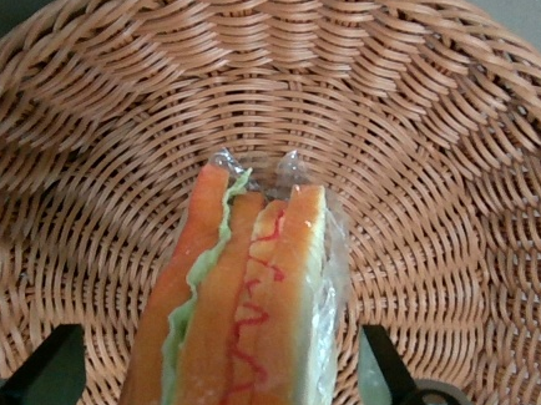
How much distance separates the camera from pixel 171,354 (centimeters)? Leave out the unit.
12.5
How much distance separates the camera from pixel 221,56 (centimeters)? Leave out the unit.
20.1
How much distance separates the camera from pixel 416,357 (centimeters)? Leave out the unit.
22.8
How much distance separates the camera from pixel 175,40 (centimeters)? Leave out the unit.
18.4
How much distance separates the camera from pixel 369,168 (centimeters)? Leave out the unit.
21.6
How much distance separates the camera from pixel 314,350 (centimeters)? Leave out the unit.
14.1
